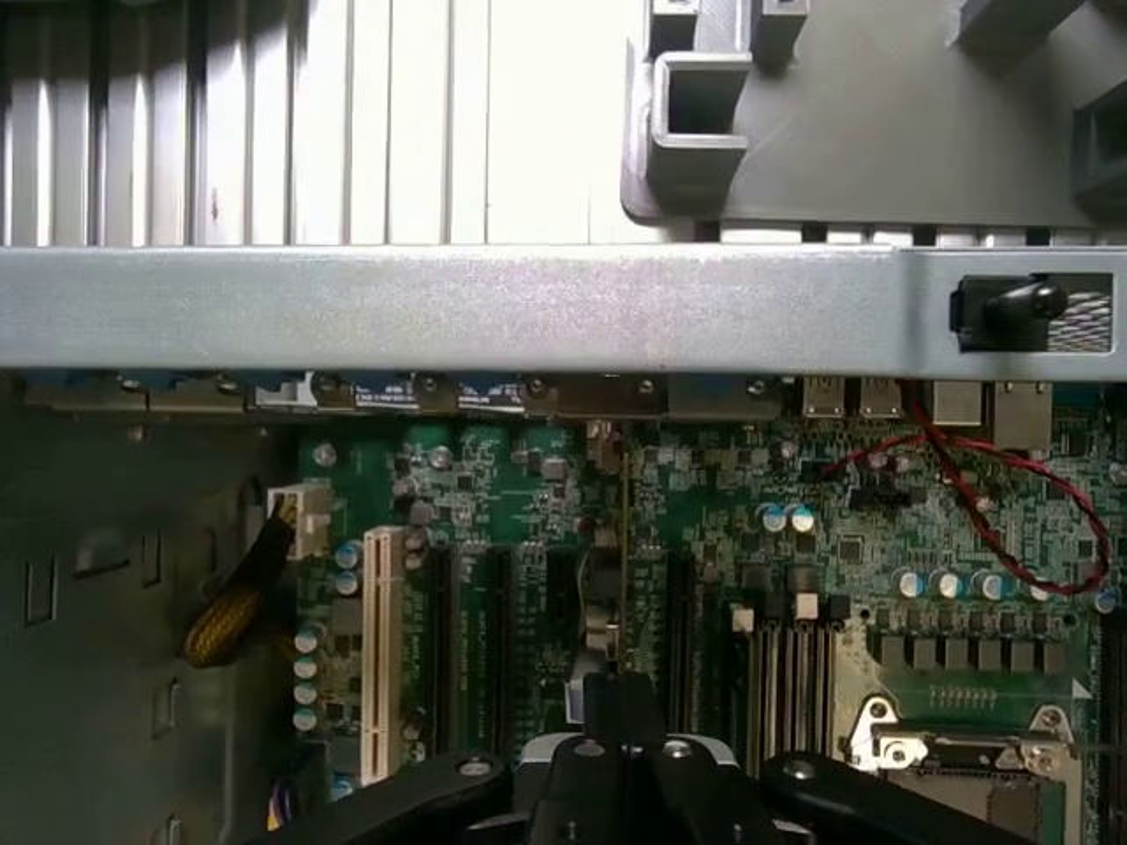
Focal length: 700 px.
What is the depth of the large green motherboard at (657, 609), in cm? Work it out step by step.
Physical size ~ 27.4 cm
Edges: (299, 585), (1098, 640)
Size in pixels = sqrt((1098 - 299)**2 + (640 - 585)**2) = 801 px
Distance from the camera = focal length * physical size / size in pixels = 700 * 27.4 / 801 = 23.9 cm
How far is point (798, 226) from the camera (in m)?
0.256
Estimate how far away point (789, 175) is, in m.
0.252
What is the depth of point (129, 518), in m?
0.173
